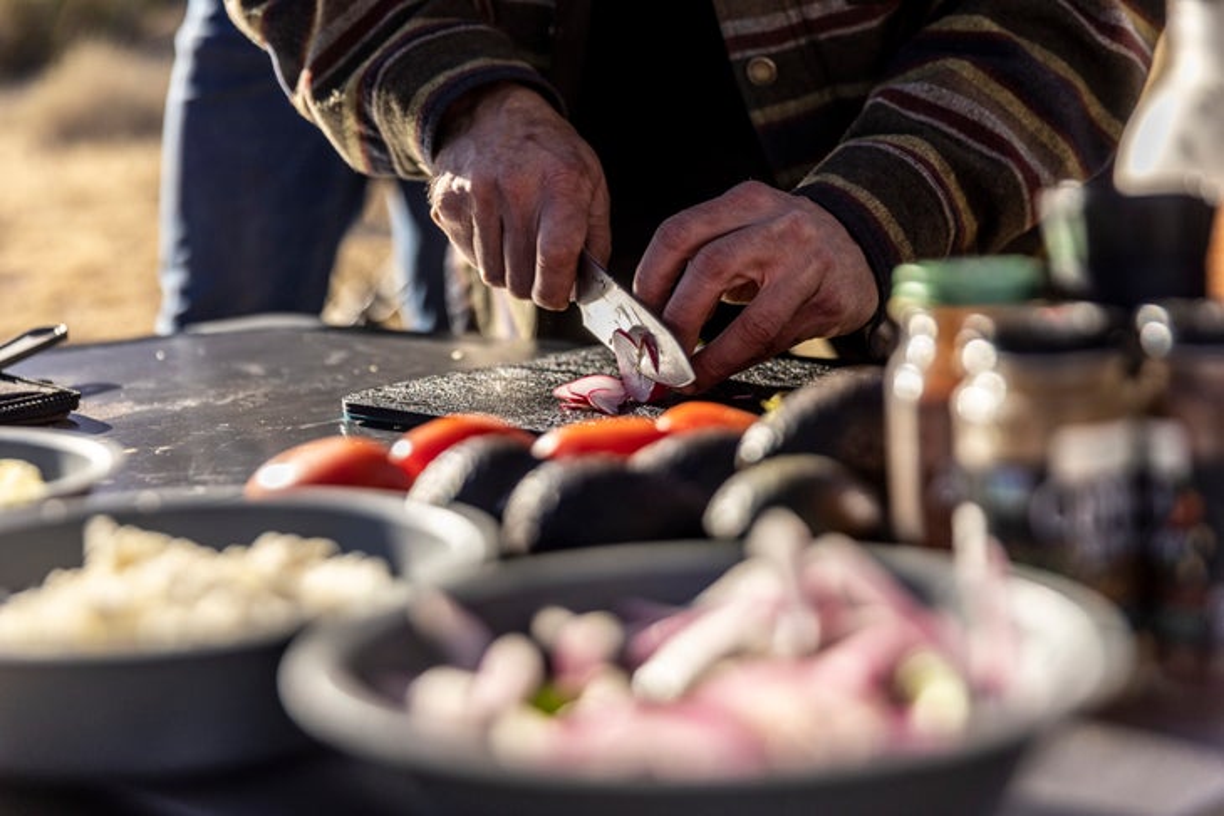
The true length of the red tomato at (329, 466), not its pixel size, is 0.08 m.
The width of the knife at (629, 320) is 0.04 m.
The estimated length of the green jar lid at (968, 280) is 0.06 m.
